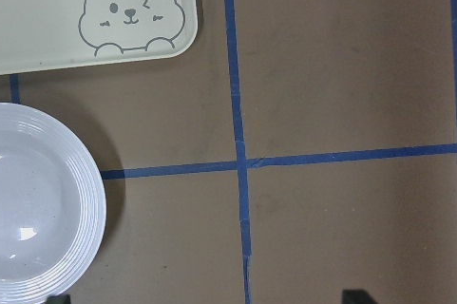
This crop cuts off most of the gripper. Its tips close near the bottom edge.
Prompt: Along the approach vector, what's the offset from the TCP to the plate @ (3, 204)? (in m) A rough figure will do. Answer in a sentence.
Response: The forward distance from the fingertips along the gripper's axis to the plate @ (3, 204) is 0.33 meters.

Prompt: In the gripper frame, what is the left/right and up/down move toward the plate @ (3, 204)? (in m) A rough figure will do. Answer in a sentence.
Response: The in-plane displacement from the gripper axis to the plate @ (3, 204) amounts to 0.20 meters to the left and 0.05 meters down.

